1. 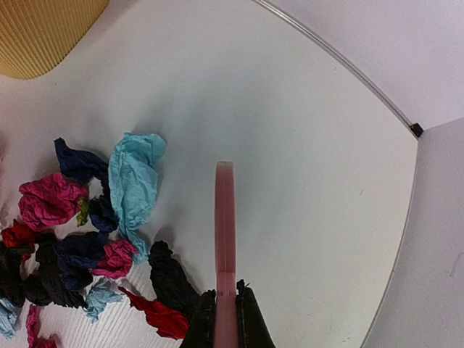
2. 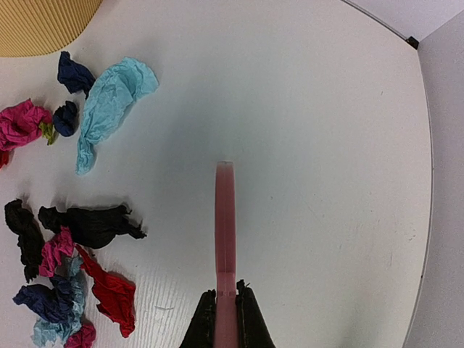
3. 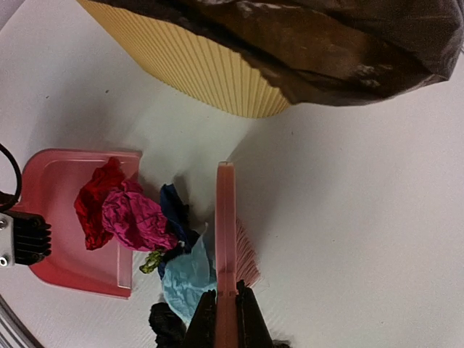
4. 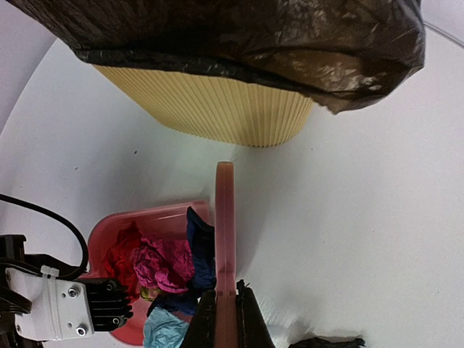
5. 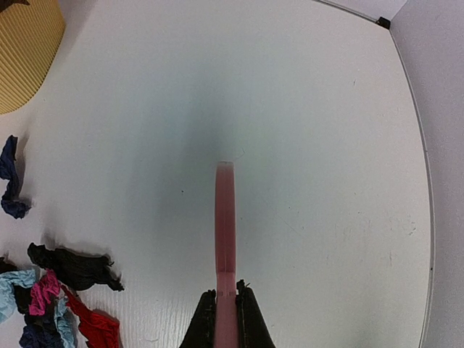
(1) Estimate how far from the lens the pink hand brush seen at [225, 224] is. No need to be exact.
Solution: 11 cm.
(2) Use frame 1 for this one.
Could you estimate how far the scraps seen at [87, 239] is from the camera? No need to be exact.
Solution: 22 cm.
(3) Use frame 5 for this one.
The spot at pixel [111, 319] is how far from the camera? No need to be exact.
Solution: 21 cm.
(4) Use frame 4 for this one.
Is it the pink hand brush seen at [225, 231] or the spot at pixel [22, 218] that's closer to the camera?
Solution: The pink hand brush seen at [225, 231].
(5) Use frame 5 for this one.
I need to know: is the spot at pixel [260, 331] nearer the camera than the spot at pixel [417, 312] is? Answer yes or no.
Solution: Yes.
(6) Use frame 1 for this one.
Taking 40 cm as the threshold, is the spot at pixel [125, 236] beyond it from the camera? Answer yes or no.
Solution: No.
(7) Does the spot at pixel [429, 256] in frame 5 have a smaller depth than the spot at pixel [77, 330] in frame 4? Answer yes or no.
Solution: No.
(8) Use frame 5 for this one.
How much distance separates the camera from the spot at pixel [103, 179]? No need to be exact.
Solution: 25 cm.
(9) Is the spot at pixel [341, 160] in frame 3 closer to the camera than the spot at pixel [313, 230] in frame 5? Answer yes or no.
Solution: Yes.
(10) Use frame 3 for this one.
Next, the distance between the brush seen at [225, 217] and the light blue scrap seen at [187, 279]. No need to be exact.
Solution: 9 cm.
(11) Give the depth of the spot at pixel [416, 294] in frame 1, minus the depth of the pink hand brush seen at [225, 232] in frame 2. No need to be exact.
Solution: 19 cm.
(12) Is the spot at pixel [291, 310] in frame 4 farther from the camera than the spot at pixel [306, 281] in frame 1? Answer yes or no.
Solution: No.
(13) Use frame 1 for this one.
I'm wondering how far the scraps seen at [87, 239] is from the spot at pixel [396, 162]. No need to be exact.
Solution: 49 cm.
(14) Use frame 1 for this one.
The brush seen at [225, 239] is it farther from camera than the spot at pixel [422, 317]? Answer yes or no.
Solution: No.
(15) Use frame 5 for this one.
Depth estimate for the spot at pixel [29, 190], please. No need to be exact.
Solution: 23 cm.
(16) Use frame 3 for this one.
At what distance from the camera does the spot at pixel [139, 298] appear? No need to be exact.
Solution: 22 cm.
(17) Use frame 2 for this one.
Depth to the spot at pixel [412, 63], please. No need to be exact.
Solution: 39 cm.
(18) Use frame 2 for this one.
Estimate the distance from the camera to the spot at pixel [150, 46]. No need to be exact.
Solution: 27 cm.
